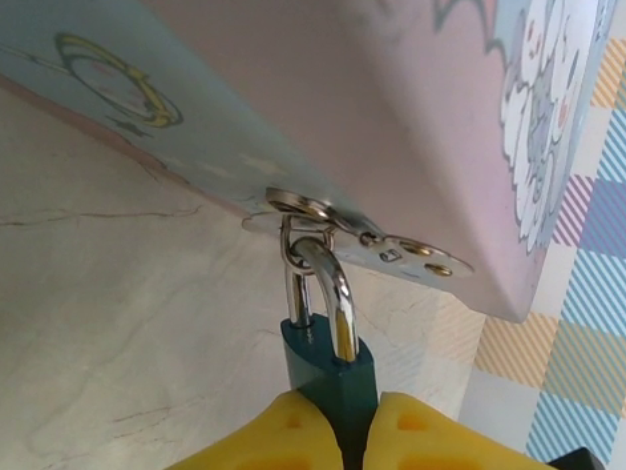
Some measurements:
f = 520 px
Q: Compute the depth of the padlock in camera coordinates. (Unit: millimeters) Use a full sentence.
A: In this image, the depth of the padlock is roughly 80 mm.
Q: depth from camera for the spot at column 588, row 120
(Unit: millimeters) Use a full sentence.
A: The estimated depth of the spot at column 588, row 120 from the camera is 622 mm.
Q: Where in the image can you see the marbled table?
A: column 51, row 348
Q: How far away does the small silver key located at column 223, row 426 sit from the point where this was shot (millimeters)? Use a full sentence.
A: I don't see any small silver key in this image.
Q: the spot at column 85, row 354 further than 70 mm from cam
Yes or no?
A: yes
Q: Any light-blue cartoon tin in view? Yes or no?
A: yes
